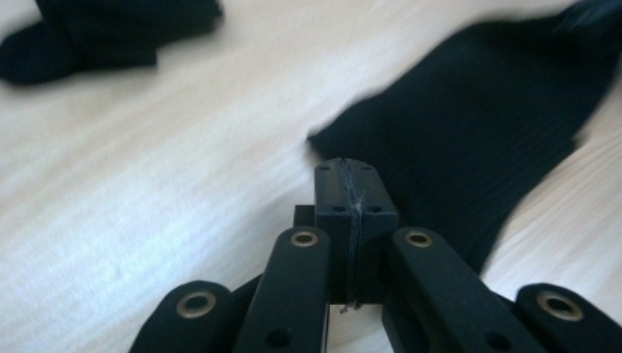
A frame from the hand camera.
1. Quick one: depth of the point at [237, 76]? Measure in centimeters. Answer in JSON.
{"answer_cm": 15.8}
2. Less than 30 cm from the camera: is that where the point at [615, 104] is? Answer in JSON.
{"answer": true}
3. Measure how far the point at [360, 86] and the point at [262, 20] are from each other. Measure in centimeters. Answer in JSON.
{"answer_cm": 6.8}
